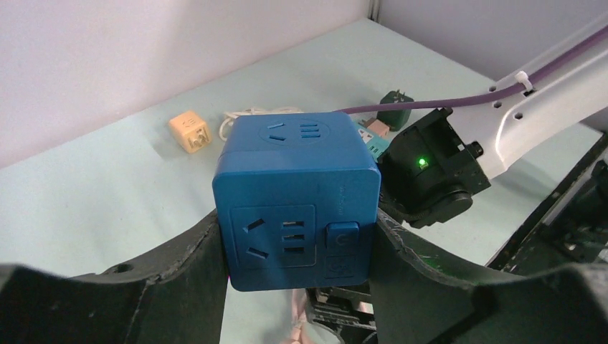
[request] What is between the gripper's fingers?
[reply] A blue cube-shaped object with slots like those of a power socket is between the fingers.
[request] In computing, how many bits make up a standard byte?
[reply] A standard byte is made up of eight bits.
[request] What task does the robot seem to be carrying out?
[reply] It seems to be picking up or moving an object above a table.
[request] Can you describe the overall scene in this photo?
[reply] A wrist camera looks past two dark gripper fingers at a blue, box-shaped object with socket-like slots, over a pale tabletop. A small orange block and other small items lie on the table, and part of a white and black robot arm with a purple cable is on the right. A pale wall runs behind the table.
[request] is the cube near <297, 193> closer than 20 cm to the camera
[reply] Yes.
